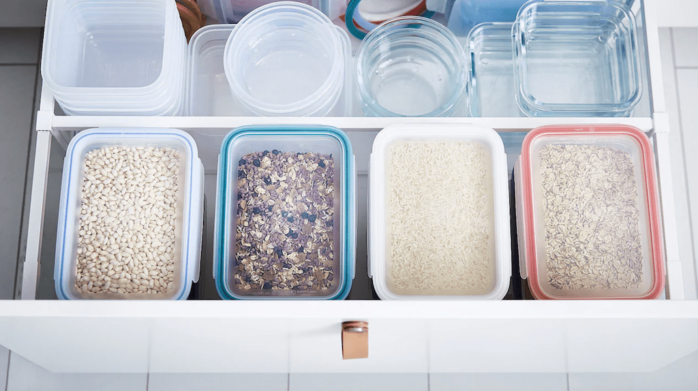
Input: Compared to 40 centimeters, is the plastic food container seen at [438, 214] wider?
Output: No.
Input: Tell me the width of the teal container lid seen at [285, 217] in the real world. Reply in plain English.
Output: It's about 15.1 centimeters across.
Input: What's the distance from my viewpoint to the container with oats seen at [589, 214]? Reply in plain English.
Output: 82.9 centimeters.
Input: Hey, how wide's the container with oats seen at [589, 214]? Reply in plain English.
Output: Probably around 15.4 centimeters.
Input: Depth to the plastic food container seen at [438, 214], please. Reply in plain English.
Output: Maybe 83.7 centimeters.
